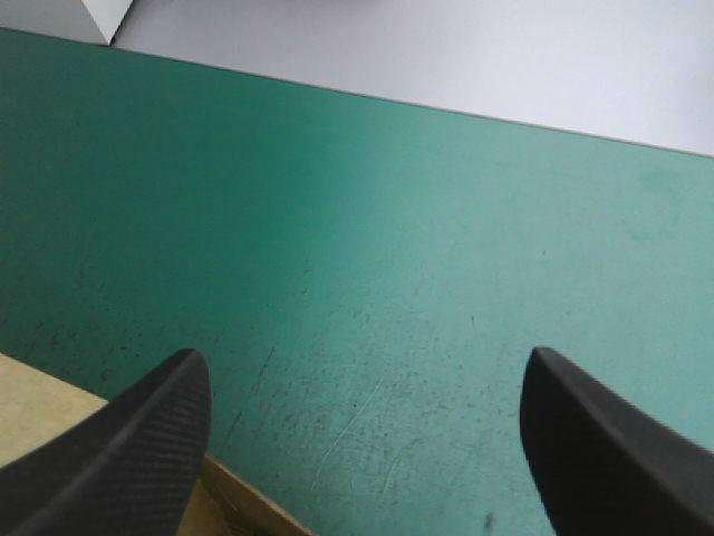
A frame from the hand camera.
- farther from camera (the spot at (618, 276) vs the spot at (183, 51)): The spot at (183, 51)
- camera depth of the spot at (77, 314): 474 mm
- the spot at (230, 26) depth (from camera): 640 mm
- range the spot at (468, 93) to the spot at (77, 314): 422 mm
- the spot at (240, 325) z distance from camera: 459 mm
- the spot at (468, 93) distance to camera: 566 mm
